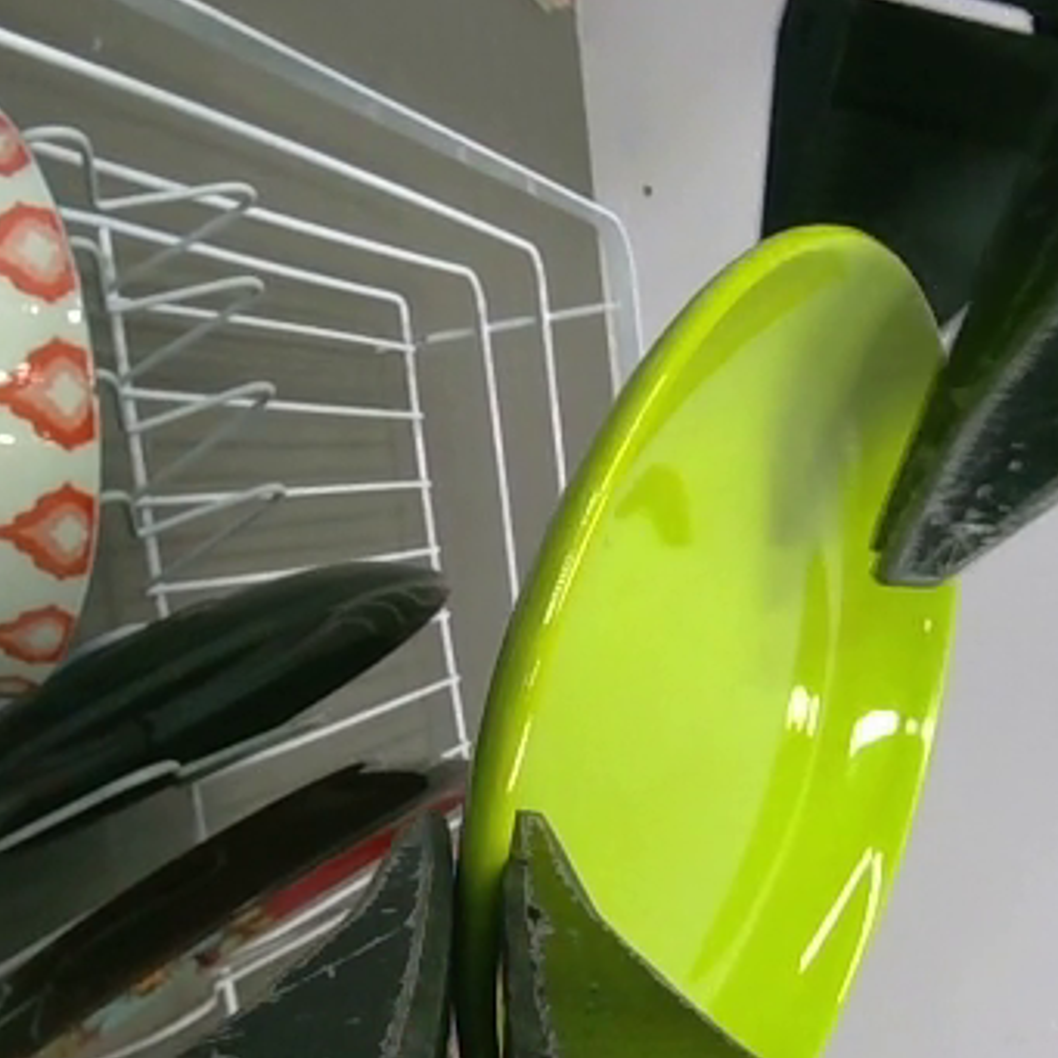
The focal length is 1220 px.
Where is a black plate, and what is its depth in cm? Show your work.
Pixel: (228, 668)
Opposite edges: (134, 638), (185, 761)
Size in the image = √((185 − 134)² + (761 − 638)²) = 133 px
Actual size ≈ 3.0 cm
Depth = focal length × actual size ÷ size in the image = 1220 × 3.0 ÷ 133 = 27.5 cm
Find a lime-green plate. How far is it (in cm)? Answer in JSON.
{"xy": [712, 705], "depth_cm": 20.3}
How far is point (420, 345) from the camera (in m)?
0.576
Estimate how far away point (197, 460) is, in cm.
42.8
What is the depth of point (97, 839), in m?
0.369
